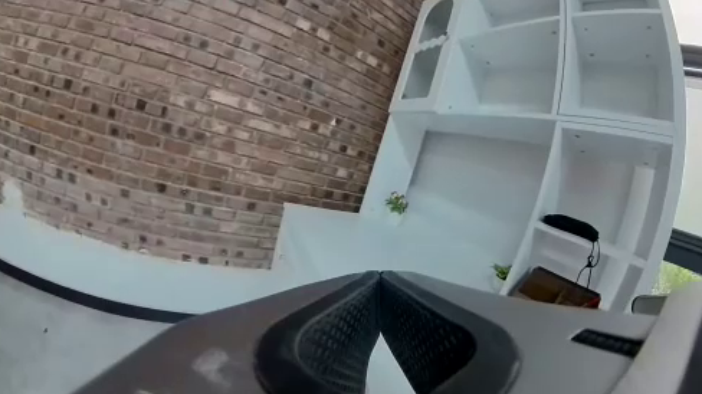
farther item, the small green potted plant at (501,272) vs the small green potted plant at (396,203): The small green potted plant at (396,203)
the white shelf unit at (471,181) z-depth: 35.4 in
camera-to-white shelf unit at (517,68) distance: 29.1 in
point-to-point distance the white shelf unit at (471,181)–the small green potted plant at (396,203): 13.6 in
